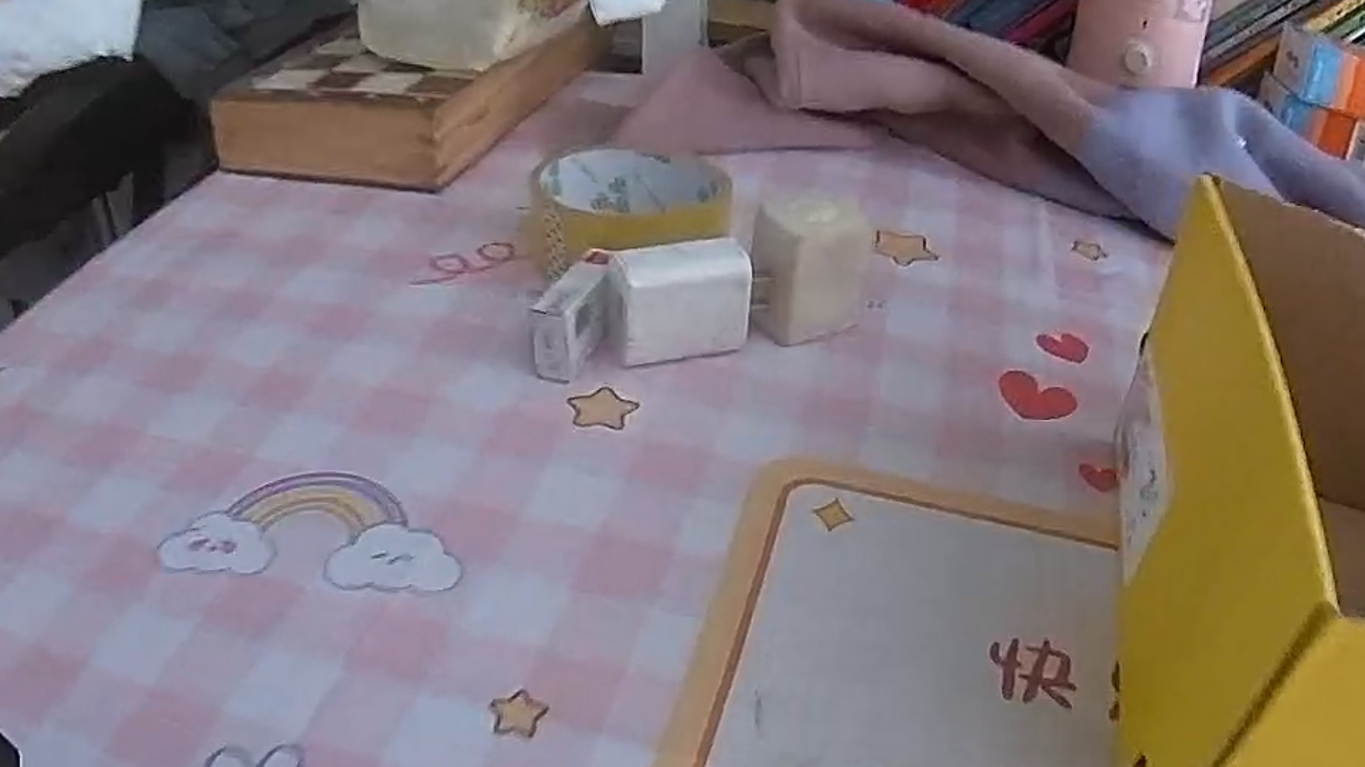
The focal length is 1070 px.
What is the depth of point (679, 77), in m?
0.556
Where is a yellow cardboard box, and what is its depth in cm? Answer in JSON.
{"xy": [1331, 734], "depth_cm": 17.8}
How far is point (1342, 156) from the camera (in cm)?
53.4
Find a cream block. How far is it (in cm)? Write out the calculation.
Position in the image: (812, 266)
Edge pixels: (812, 193), (812, 342)
Apparent span = 342 - 193 = 149 px
Physical span ≈ 6.2 cm
Distance from the camera = focal length · physical span / apparent span = 1070 · 6.2 / 149 = 44.5 cm
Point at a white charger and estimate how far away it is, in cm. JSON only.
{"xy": [681, 302], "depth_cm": 40.1}
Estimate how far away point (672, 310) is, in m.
0.402
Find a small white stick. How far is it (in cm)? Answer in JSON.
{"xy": [566, 330], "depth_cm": 39.8}
